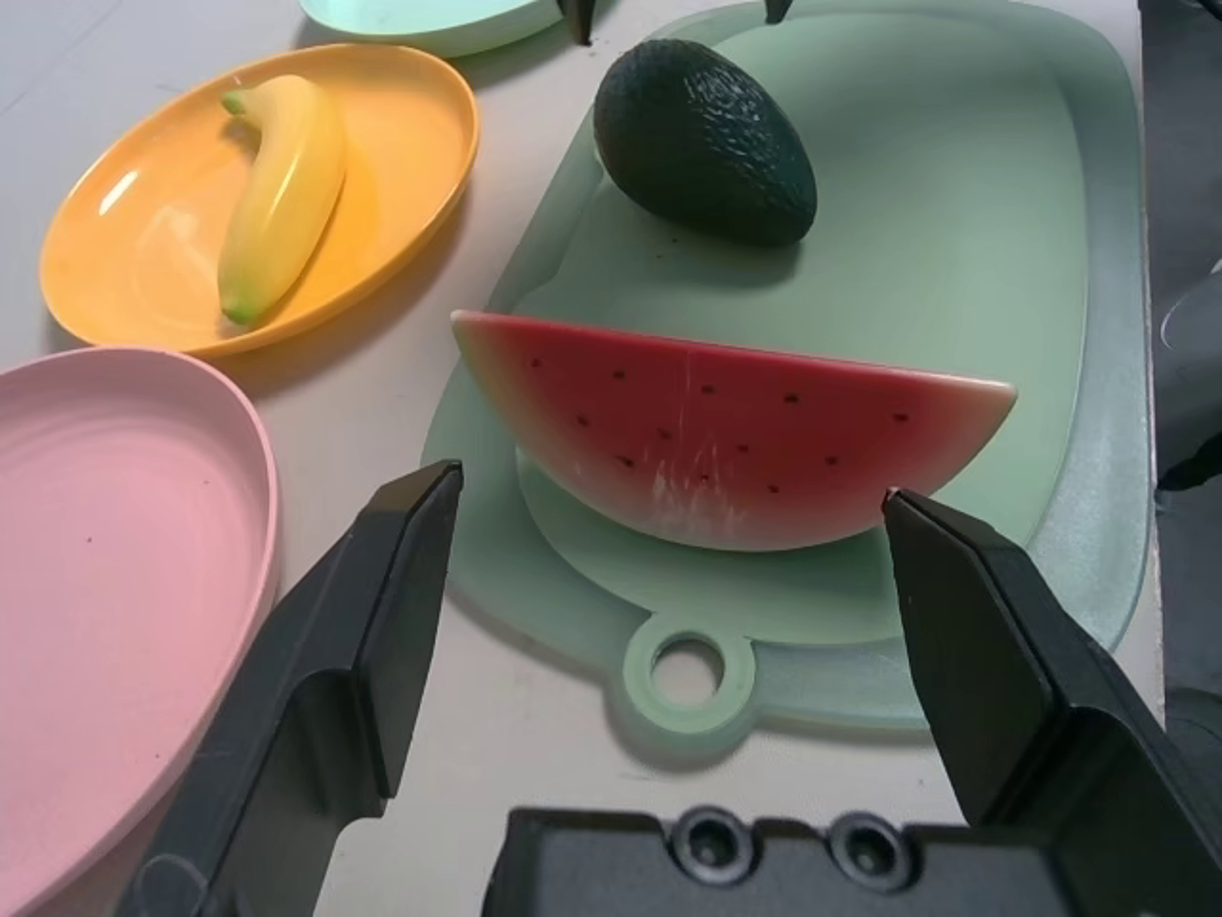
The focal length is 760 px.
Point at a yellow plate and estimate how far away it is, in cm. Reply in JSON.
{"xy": [138, 230], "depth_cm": 35.6}
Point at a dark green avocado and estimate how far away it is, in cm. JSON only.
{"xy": [697, 144], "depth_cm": 25.9}
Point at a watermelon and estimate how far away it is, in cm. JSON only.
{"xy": [697, 444], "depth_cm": 18.5}
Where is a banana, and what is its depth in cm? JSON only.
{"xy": [291, 191], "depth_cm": 30.7}
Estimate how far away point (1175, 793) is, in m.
0.068
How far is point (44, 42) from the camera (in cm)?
50.5
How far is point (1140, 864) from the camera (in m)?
0.071
